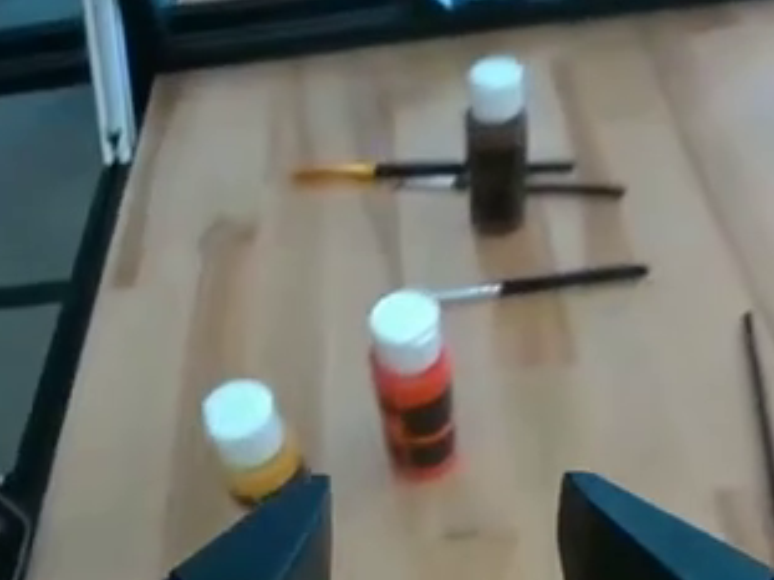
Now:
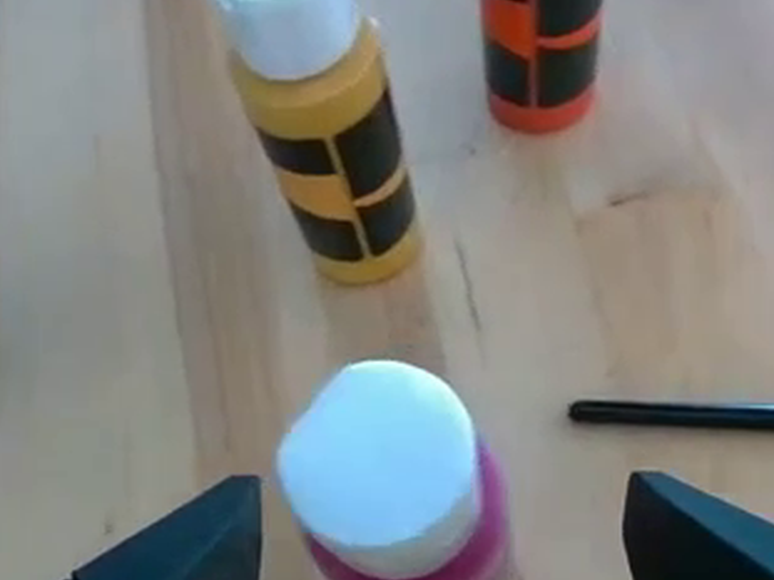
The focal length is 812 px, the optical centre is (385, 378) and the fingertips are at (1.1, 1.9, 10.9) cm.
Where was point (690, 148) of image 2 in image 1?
[503, 511]
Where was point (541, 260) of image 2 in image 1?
[393, 569]
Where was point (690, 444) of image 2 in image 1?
out of view
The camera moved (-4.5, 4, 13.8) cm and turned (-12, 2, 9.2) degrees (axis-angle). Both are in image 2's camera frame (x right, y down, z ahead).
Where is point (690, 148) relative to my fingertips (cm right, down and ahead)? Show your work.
Match in image 1: (503, 511)
Lens distortion: small
With the camera's turn undone = (503, 511) rotated by (12, -2, -9.2) degrees = (479, 322)
Disparity in x = 479 - 690 = -211 px
Pixels from centre = 479 - 385 = 94 px
Depth = (focal length * move right - pixels from centre * move ahead) / disparity = (812 * (-4.5) - 94 * 13.8) / (-211) = (-3654 - 1297.2) / (-211) = -4951.2 / (-211) = 23.5 cm
Right of the camera = (x - centre x) * depth / focal length = (690 - 385) * 23.5 / 812 = 8.8 cm
Down from the camera = (y - centre y) * depth / focal length = (148 - 378) * 23.5 / 812 = -6.7 cm
From the fingertips = (right, down, depth) - fingertips = (8.8, -6.7, 23.5) - (1.1, 1.9, 10.9) = (7.7, -8.6, 12.6) cm
Between the fingers? no
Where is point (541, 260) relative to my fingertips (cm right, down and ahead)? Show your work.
Match in image 1: (393, 569)
Lens distortion: small
With the camera's turn undone = (393, 569) rotated by (12, -2, -9.2) degrees = (381, 395)
Disparity in x = 381 - 541 = -160 px
Pixels from centre = 381 - 385 = -4 px
Depth = (focal length * move right - pixels from centre * move ahead) / disparity = (812 * (-4.5) - (-4) * 13.8) / (-160) = (-3654 - (-55.2)) / (-160) = -3598.8 / (-160) = 22.5 cm
Right of the camera = (x - centre x) * depth / focal length = (541 - 385) * 22.5 / 812 = 4.3 cm
Down from the camera = (y - centre y) * depth / focal length = (260 - 378) * 22.5 / 812 = -3.3 cm
From the fingertips = (right, down, depth) - fingertips = (4.3, -3.3, 22.5) - (1.1, 1.9, 10.9) = (3.2, -5.2, 11.6) cm
Between the fingers? no
